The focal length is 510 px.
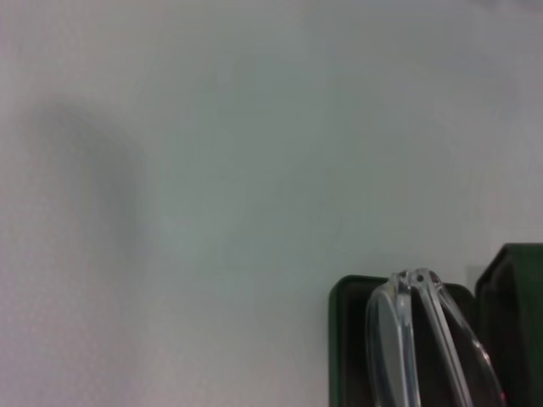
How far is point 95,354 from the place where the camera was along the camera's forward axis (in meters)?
0.224

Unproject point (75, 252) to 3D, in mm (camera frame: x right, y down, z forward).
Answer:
(-94, 22, 240)

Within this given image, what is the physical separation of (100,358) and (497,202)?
0.712 feet

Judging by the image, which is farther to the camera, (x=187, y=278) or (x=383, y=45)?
(x=383, y=45)

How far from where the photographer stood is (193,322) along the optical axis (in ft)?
0.772

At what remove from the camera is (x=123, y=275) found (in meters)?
0.239

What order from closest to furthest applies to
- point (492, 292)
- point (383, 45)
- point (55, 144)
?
point (492, 292), point (55, 144), point (383, 45)

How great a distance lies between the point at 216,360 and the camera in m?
0.231

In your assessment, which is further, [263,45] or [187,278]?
[263,45]

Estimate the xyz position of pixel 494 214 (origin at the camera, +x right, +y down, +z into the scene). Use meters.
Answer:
(0.118, 0.005, 0.281)

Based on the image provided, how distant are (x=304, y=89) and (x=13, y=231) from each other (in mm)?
168

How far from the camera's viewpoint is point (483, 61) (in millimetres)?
325

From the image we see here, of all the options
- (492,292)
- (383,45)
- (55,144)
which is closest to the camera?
(492,292)

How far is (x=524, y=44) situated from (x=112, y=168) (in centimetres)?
27.0

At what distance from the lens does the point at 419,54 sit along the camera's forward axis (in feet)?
1.049

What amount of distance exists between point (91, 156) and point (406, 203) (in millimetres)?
165

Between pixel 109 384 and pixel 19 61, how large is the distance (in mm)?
178

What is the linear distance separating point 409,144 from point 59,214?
0.187 meters

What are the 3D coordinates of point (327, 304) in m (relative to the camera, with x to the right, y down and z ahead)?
(0.024, 0.048, 0.247)

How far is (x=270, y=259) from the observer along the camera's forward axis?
25.2 cm

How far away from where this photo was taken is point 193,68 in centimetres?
29.1

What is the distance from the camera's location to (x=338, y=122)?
11.42 inches
